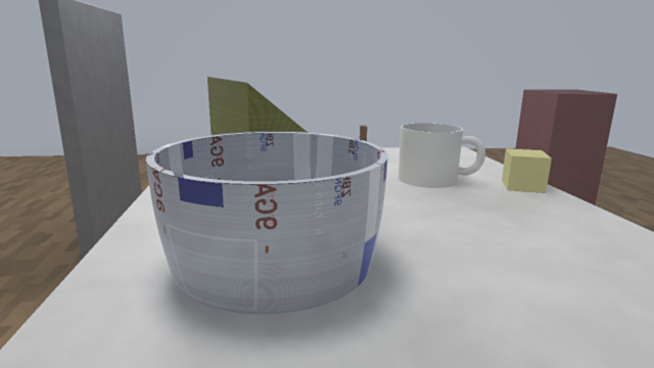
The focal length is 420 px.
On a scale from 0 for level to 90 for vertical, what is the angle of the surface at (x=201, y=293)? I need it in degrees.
Around 78 deg.

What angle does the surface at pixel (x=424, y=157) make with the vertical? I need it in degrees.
Around 0 deg.

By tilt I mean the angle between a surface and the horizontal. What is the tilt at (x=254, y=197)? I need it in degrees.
Around 89 deg.

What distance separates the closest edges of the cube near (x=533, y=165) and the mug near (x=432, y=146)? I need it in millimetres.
Around 29 millimeters.

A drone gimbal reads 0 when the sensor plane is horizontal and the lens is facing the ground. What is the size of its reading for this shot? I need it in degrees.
Around 73 deg.

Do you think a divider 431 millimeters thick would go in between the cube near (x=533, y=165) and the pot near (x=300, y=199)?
No.

